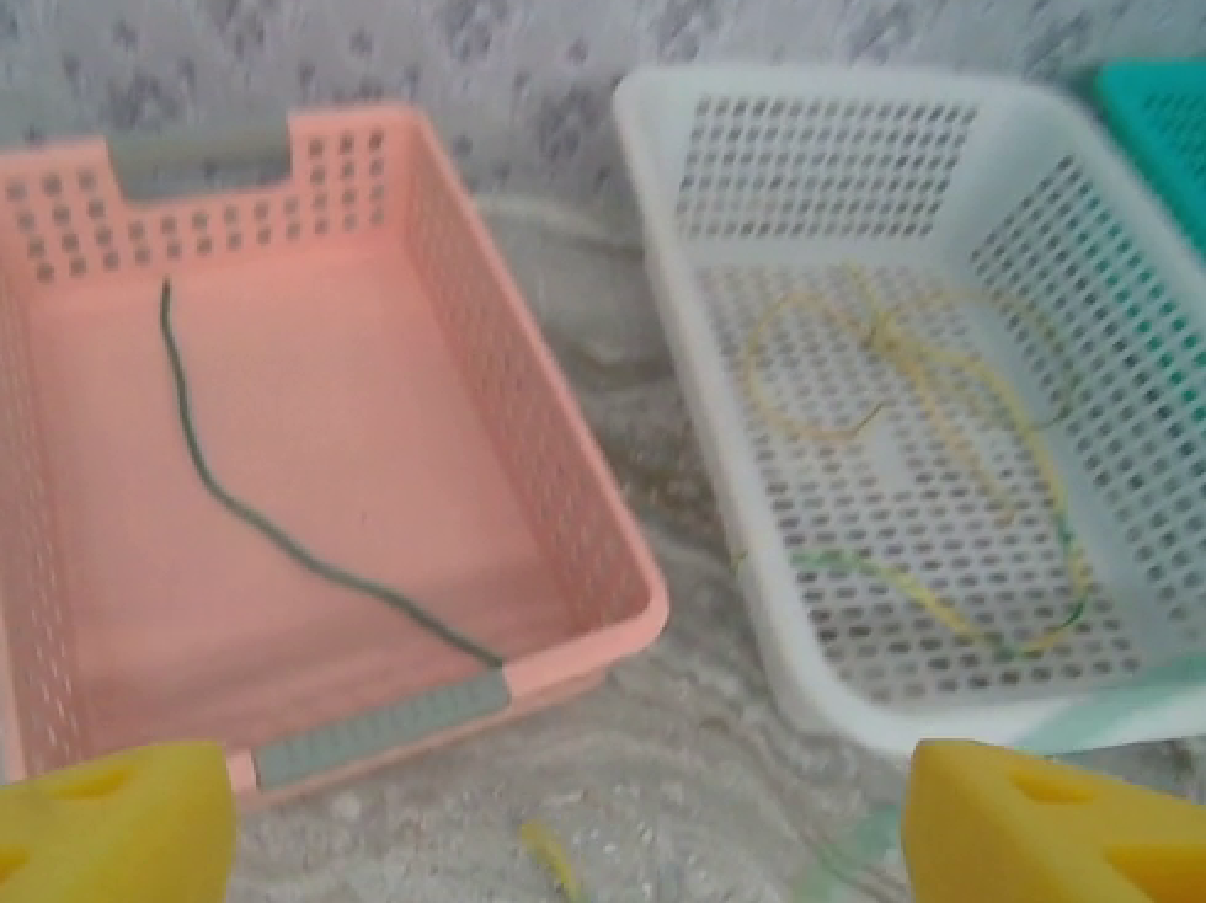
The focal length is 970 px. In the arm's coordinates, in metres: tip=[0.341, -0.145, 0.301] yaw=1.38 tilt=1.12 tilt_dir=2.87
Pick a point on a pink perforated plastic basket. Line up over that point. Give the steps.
Pink perforated plastic basket: pixel (547, 456)
Spot straight below the gripper: below the picture
Error right in the picture: about 0.030 m
Error up in the picture: about 0.210 m
Picture right, in the arm's axes = (cos(yaw), sin(yaw)) = (cos(1.38), sin(1.38)) = (0.190, 0.982)
Picture up, in the arm's axes = (-sin(yaw), cos(yaw)) = (-0.982, 0.190)
Move = error right * picture right + error up * picture up = 0.030 * (0.190, 0.982) + 0.210 * (-0.982, 0.190) = (-0.201, 0.069) m
Target = tip + move = (0.341, -0.145) + (-0.201, 0.069) = (0.140, -0.076) m
Length of the move = sqrt((-0.201)^2 + 0.069^2) = 0.213 m
Lined up before moving (within 0.02 m)? 0.213 >= 0.02, so no
